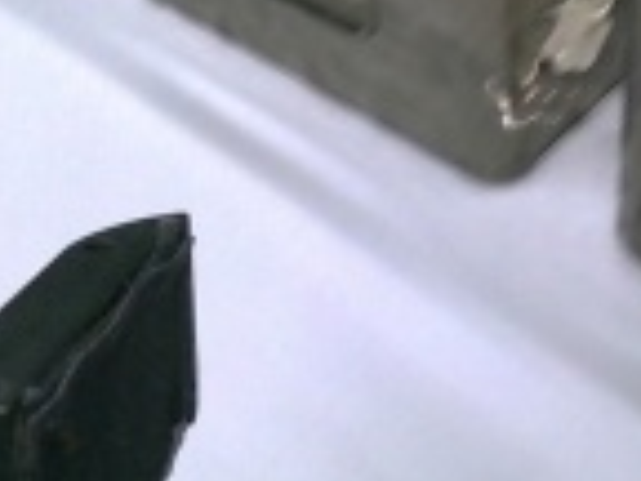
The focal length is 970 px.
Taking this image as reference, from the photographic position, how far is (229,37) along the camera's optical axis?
0.929ft

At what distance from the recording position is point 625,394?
186 millimetres

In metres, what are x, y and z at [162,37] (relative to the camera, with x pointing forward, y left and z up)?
(0.291, 0.046, 0.060)

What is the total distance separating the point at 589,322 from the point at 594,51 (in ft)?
0.222

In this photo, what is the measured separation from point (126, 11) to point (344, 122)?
9.4cm

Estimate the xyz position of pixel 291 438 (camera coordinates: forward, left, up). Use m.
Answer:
(0.194, 0.005, -0.039)

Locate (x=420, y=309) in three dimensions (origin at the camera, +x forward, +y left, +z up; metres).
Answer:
(0.209, -0.022, -0.015)

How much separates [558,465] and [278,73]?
138mm

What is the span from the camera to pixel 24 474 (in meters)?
0.066

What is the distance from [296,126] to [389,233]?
0.046m

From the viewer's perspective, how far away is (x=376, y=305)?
0.212 m

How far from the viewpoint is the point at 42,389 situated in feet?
0.221

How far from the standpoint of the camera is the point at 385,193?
232mm

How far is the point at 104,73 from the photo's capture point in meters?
0.285

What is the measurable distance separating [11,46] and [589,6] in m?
0.180

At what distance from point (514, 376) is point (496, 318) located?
0.015 meters

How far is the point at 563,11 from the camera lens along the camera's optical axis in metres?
0.205

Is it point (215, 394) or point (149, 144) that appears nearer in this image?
point (215, 394)

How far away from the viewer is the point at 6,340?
0.074 metres
